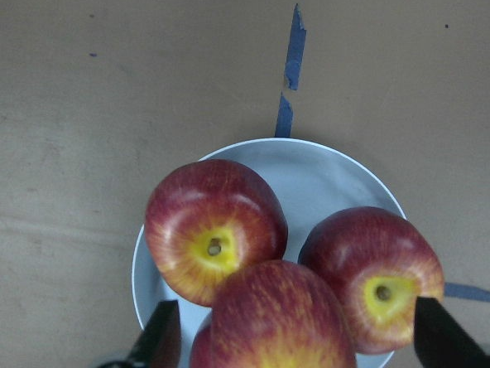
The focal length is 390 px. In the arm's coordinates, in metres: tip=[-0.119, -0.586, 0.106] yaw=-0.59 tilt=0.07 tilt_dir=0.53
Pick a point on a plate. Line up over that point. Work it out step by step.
Plate: at (315, 181)
Going straight down, the gripper lands at: (294, 307)
Offset right in the picture ≈ 0.023 m
Offset up in the picture ≈ 0.045 m
Picture right, in the arm's axes = (cos(yaw), sin(yaw)) = (cos(-0.59), sin(-0.59)) = (0.831, -0.556)
Picture up, in the arm's axes = (-sin(yaw), cos(yaw)) = (0.556, 0.831)
Move = offset right × picture right + offset up × picture up = 0.023 × (0.831, -0.556) + 0.045 × (0.556, 0.831) = (0.044, 0.025) m
Target = tip + move = (-0.119, -0.586) + (0.044, 0.025) = (-0.075, -0.561) m
Distance to move = √(0.044² + 0.025²) = 0.051 m
Lined up before moving (within 0.02 m)? 0.051 ≥ 0.02, so no
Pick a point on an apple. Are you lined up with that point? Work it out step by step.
Apple: at (216, 222)
Going straight down, the gripper lands at: (294, 307)
Offset right in the picture ≈ -0.035 m
Offset up in the picture ≈ 0.031 m
Picture right, in the arm's axes = (cos(yaw), sin(yaw)) = (cos(-0.59), sin(-0.59)) = (0.831, -0.556)
Picture up, in the arm's axes = (-sin(yaw), cos(yaw)) = (0.556, 0.831)
Move = offset right × picture right + offset up × picture up = -0.035 × (0.831, -0.556) + 0.031 × (0.556, 0.831) = (-0.012, 0.045) m
Target = tip + move = (-0.119, -0.586) + (-0.012, 0.045) = (-0.131, -0.541) m
Distance to move = √((-0.012)² + 0.045²) = 0.047 m
Lined up (within 0.02 m)? 0.047 ≥ 0.02, so no
